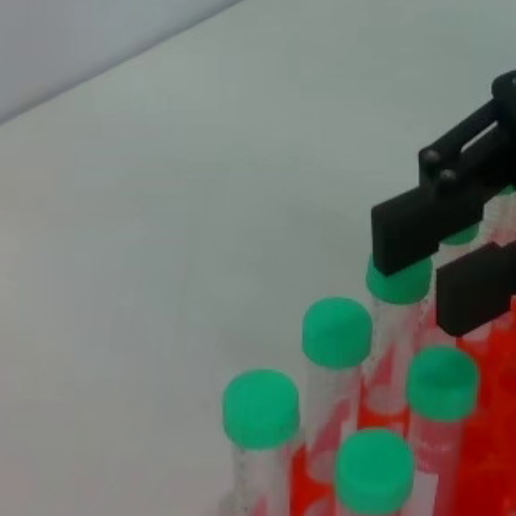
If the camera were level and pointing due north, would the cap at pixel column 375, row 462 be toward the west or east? east
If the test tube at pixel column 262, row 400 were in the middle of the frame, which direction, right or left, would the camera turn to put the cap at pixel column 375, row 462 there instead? right
